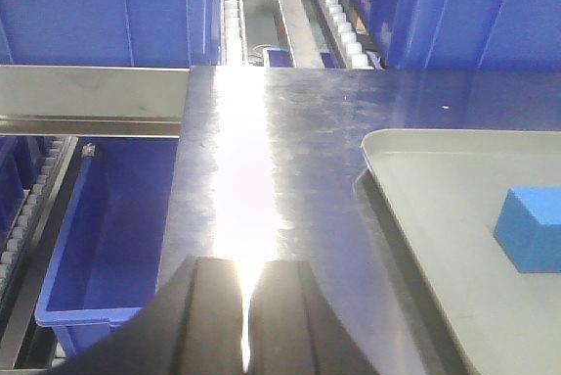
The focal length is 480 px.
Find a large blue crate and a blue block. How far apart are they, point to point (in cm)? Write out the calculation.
Large blue crate: pixel (431, 16), depth ≈ 53.2 cm
Blue block: pixel (527, 231), depth ≈ 26.3 cm
Offset in the image plane ≈ 21.3 cm
Depth offset = 53.2 - 26.3 = 26.9 cm
Distance = sqrt(offset in the image plane^2 + depth offset^2) = sqrt(21.3^2 + 26.9^2) = 34.3 cm
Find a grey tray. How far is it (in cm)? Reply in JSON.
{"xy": [445, 180], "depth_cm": 35.3}
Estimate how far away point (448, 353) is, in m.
0.231
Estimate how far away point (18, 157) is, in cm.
113.5
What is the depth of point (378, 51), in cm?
64.9
